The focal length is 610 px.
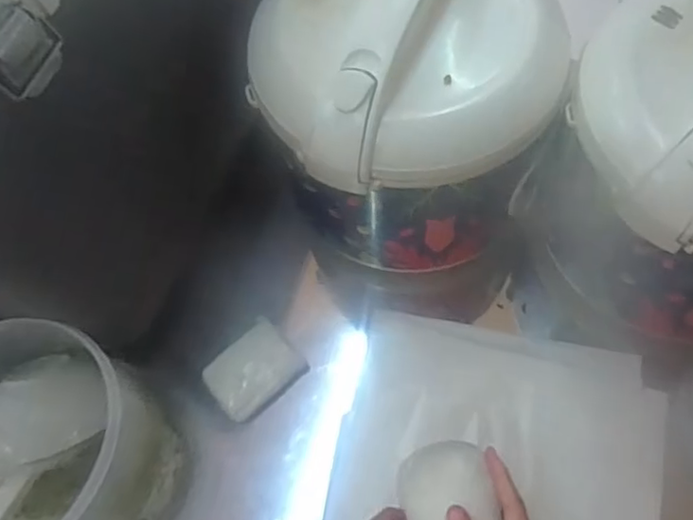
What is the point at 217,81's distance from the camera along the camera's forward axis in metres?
0.583

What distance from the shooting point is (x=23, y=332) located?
1.714 ft

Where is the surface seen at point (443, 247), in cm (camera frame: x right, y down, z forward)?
(8.7, -1.4, 52.4)

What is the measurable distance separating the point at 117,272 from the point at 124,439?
141 millimetres

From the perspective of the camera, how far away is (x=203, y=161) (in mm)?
607

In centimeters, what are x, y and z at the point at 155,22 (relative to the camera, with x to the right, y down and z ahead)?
(-15.3, -19.7, 49.4)

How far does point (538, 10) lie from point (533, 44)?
3.5 centimetres

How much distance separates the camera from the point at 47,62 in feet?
1.126

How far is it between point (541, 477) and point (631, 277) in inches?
7.17

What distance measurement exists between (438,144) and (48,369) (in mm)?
353

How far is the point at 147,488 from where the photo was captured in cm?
53.0

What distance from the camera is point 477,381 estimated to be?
1.808ft

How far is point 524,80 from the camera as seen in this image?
41.1 centimetres

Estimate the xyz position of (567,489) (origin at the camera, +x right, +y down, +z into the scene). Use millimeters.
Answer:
(183, 182, 510)

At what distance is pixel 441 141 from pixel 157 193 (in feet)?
0.944

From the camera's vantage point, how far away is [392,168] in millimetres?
420

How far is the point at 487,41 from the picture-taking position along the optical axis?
41.8 centimetres
